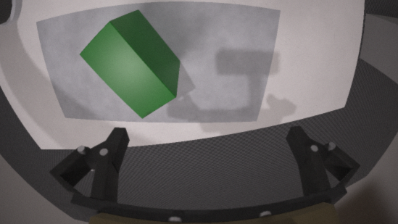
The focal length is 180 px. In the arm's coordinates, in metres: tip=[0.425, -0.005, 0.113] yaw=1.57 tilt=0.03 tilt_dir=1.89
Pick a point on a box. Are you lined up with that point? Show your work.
Box: pixel (134, 63)
Spot straight below the gripper: (197, 47)
Gap right in the image ≈ -0.063 m
Gap up in the image ≈ 0.017 m, ignoring height (the point only appears below the landing spot because of the viewpoint)
Image right, in the arm's axes = (cos(yaw), sin(yaw)) = (cos(1.57), sin(1.57)) = (0.001, 1.000)
Image up, in the arm's axes = (-sin(yaw), cos(yaw)) = (-1.000, 0.001)
Move = gap right × image right + gap up × image up = -0.063 × (0.001, 1.000) + 0.017 × (-1.000, 0.001) = (-0.017, -0.063) m
Target = tip + move = (0.425, -0.005) + (-0.017, -0.063) = (0.408, -0.068) m
Length of the move = √((-0.017)² + (-0.063)²) = 0.065 m
Lined up (within 0.02 m)? 0.065 ≥ 0.02, so no
